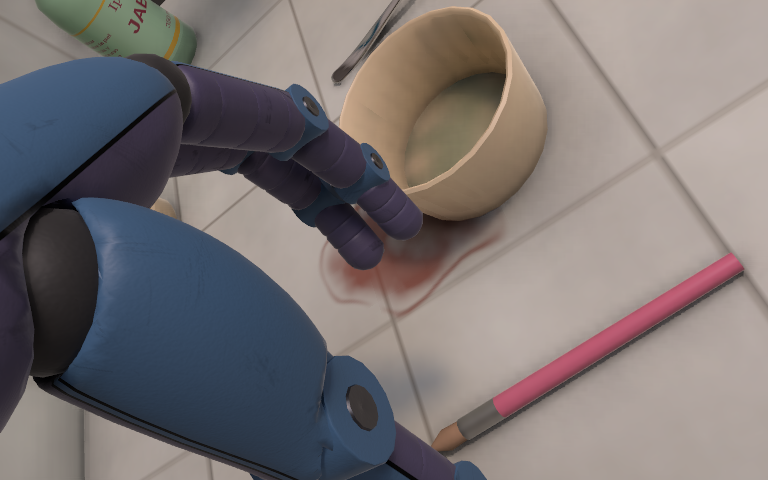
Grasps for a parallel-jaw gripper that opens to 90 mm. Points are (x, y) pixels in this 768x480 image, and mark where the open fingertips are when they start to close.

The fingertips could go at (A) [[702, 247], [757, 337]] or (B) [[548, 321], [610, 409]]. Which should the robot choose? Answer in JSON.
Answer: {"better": "B", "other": "off_balance"}

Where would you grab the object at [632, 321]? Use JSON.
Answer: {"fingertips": [[558, 332], [595, 398]]}

